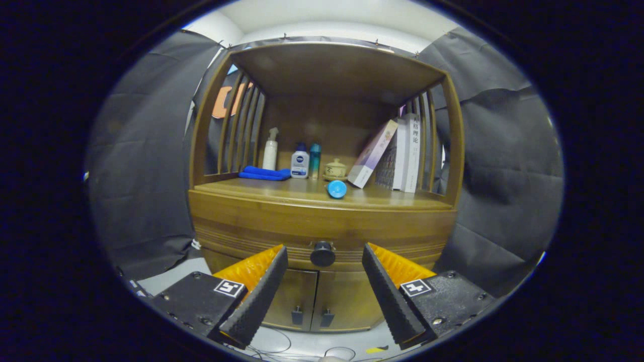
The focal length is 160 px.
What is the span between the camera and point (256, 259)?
11.0 cm

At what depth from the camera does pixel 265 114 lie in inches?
21.63

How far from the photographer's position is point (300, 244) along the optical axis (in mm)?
246

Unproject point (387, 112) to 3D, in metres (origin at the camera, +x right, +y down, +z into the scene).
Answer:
(0.246, -0.333, 0.564)

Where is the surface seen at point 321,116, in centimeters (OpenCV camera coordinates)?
(-2.0, -28.8, 56.0)

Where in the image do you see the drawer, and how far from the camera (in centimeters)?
[322, 229], 24.5 centimeters

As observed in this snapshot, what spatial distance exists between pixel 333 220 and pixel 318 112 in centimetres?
48.9

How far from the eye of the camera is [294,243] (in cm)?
24.6

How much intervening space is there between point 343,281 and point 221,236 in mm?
249

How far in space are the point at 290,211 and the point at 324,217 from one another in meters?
0.053

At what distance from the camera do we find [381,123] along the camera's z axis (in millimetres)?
569

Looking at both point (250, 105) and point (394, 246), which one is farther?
point (250, 105)

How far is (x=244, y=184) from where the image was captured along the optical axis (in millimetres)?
343

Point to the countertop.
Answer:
[282,188]

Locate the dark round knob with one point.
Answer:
[322,254]

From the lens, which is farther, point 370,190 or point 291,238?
point 370,190

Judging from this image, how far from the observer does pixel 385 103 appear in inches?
21.08

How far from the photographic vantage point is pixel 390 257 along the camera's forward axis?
0.115 meters

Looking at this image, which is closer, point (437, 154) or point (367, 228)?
point (367, 228)

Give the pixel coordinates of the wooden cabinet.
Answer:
(226,216)

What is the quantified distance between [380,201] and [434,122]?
0.301 m
